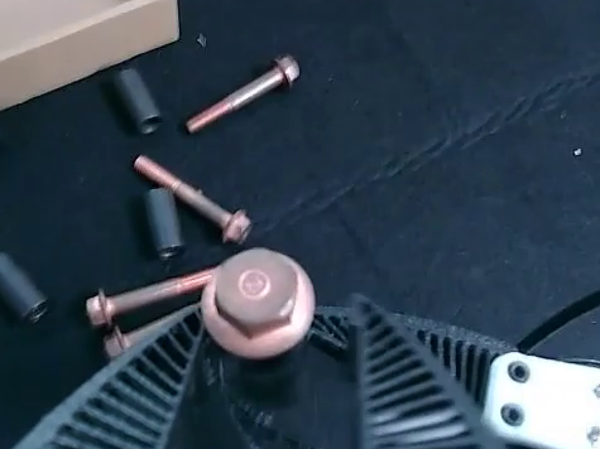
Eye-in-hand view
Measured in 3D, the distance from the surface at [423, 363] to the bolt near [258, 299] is 3.2 centimetres.
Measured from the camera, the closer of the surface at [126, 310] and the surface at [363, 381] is the surface at [363, 381].
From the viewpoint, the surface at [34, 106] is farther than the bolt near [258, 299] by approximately 13.8 centimetres.
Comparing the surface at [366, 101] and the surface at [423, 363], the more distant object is the surface at [366, 101].
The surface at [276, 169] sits 25.6 centimetres from the camera.
